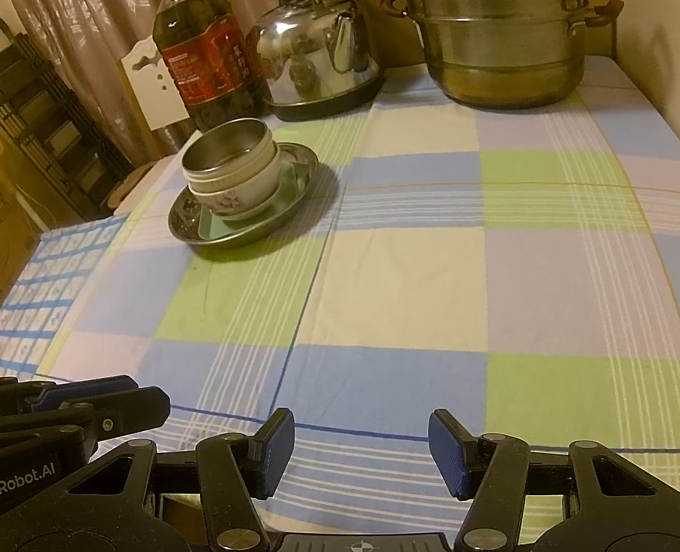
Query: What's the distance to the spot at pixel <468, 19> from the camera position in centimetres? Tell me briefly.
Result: The depth is 46.7 cm.
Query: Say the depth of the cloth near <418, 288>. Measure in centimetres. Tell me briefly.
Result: Approximately 37.5 cm.
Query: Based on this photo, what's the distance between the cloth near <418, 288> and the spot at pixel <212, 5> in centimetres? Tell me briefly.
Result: That's roughly 62.9 cm.
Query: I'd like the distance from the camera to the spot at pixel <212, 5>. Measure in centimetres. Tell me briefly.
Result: About 61.5 cm.
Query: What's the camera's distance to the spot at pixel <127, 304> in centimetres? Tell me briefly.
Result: Approximately 49.7 cm.
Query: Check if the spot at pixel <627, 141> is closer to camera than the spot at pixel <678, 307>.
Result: No.
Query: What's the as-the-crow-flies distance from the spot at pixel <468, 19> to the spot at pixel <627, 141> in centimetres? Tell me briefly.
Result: Straight line: 26.2 cm.
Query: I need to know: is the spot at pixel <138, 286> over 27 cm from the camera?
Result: Yes.
